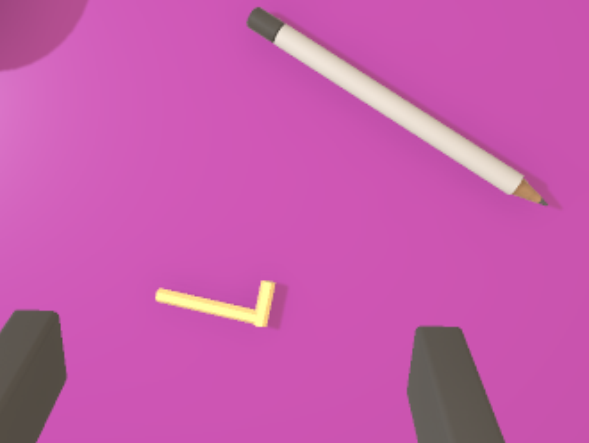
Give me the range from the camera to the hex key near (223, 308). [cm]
That's 29.5 cm.
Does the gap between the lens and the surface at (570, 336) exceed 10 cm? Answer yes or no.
Yes
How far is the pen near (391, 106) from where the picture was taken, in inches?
Depth: 11.1 in.
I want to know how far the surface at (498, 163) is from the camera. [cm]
Around 27.9 cm.
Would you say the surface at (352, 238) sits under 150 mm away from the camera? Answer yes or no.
No
